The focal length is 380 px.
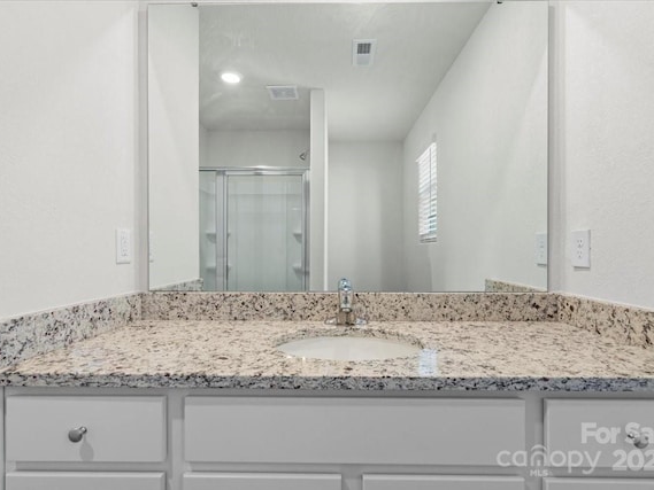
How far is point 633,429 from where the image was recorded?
740mm

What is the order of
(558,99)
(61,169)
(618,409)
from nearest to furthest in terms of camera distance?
(618,409) < (61,169) < (558,99)

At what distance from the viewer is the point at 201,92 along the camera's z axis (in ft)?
4.65

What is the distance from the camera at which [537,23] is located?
133 centimetres

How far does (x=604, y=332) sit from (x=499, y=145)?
0.69 metres

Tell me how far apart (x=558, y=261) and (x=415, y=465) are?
2.95ft

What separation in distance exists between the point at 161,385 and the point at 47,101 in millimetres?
729

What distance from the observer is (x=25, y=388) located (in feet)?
2.60

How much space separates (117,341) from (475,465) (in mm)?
924

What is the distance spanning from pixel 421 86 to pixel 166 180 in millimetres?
993

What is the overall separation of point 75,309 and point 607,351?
1.34 meters

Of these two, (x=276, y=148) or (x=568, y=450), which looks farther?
(x=276, y=148)

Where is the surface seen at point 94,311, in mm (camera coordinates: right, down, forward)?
(-662, 190, 1107)

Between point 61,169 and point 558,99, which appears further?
point 558,99

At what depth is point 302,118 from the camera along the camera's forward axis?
4.64 ft

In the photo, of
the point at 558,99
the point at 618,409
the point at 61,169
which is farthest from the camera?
the point at 558,99

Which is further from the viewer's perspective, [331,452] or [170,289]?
[170,289]

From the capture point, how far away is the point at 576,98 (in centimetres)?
121

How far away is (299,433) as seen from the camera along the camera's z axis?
2.53ft

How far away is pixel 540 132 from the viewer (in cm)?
131

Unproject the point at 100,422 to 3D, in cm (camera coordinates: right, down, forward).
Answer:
(-46, 36, 78)

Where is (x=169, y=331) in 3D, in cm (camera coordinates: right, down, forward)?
(-48, 26, 119)

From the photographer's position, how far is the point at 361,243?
1.40m
